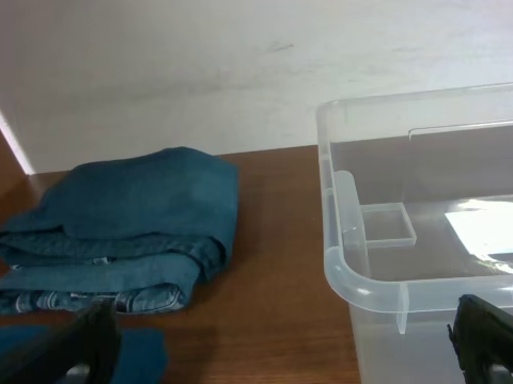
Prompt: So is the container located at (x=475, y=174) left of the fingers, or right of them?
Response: right

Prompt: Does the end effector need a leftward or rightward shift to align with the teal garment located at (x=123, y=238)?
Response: left

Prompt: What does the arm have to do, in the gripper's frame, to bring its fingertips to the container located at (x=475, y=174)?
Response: right: 21.4 cm, down: 8.4 cm, forward: 29.7 cm

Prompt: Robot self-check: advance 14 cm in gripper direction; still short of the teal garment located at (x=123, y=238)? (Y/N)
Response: Y

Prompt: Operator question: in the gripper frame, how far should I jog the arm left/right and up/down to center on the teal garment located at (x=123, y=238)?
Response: left: 17.1 cm, down: 12.7 cm

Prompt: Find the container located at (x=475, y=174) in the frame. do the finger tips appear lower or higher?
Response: lower

